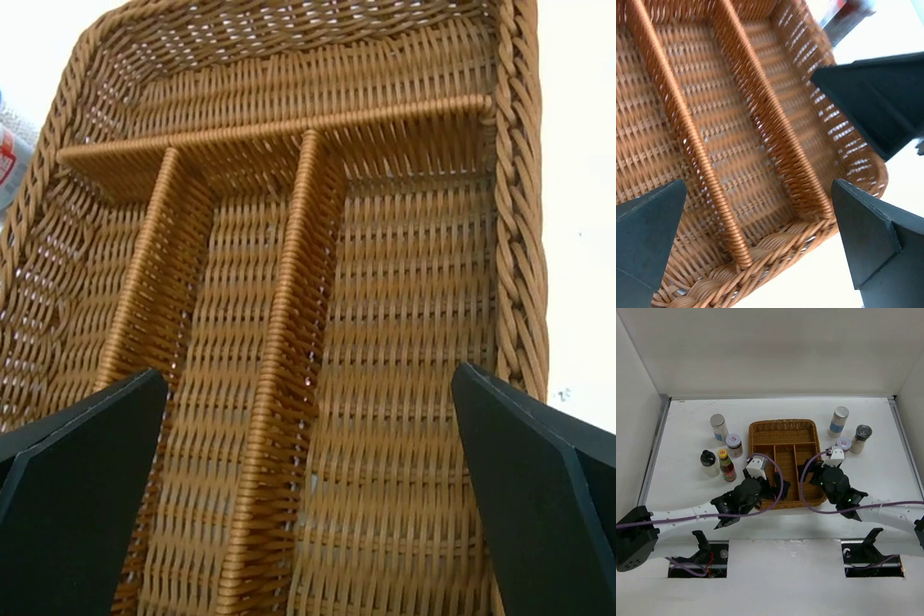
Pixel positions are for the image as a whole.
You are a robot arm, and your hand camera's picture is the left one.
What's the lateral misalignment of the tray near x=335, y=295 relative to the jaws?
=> right 0.5 inches
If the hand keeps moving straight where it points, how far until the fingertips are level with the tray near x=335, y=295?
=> 3.9 inches
